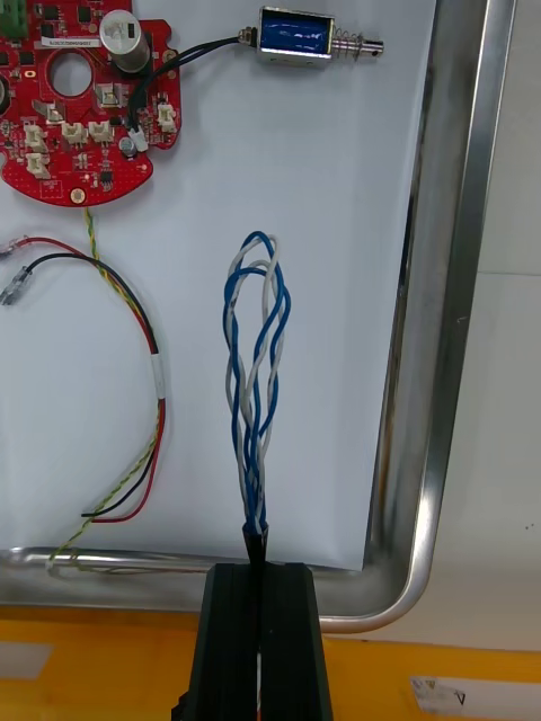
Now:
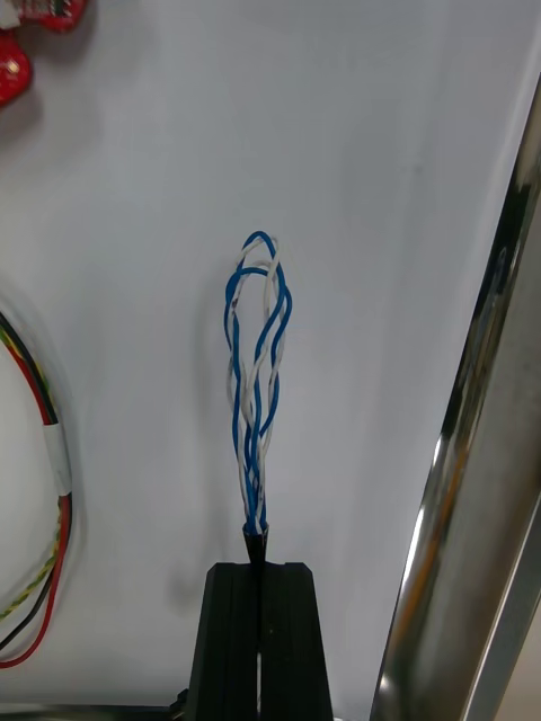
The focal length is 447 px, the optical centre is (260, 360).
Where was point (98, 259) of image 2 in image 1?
[181, 259]
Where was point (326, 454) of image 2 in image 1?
[316, 371]
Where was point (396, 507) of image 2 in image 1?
[364, 407]
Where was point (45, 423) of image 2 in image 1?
[151, 352]
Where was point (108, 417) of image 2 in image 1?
[187, 350]
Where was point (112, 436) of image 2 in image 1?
[188, 361]
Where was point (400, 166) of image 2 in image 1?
[342, 198]
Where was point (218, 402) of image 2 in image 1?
[249, 339]
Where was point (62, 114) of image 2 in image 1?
[163, 185]
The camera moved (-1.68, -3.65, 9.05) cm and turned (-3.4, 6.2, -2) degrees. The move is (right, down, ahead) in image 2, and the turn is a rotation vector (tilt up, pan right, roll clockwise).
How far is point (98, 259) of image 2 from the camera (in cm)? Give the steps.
Same point in image 1: (181, 259)
Lens distortion: small
Corrected for the turn = (181, 259) rotated by (3.4, -6.2, 2) degrees = (132, 224)
Parallax in y = 224 - 259 = -35 px
Pixels from centre = 224 - 360 = -136 px
Depth = (focal length · move down - pixels from centre · move ahead) / parallax = (447 · (-3.65) - (-136) · 9.05) / (-35) = (-1631.55 - (-1230.8)) / (-35) = -400.75 / (-35) = 11.4 cm
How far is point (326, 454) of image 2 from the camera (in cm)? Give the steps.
Same point in image 1: (316, 371)
Lens distortion: small
Corrected for the turn = (316, 371) rotated by (3.4, -6.2, 2) degrees = (267, 346)
Parallax in y = 346 - 454 = -108 px
Pixels from centre = 346 - 360 = -14 px
Depth = (focal length · move down - pixels from centre · move ahead) / parallax = (447 · (-3.65) - (-14) · 9.05) / (-108) = (-1631.55 - (-126.7)) / (-108) = -1504.85 / (-108) = 13.9 cm
